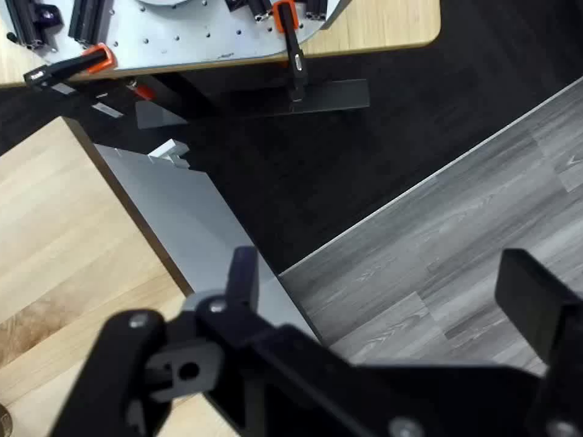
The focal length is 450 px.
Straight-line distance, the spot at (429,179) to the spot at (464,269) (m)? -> 0.31 m
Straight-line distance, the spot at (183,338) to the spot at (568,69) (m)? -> 1.60 m
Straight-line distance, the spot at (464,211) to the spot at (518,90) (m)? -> 0.41 m
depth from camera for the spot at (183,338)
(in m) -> 0.11 m
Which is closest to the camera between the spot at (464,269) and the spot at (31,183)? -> the spot at (31,183)
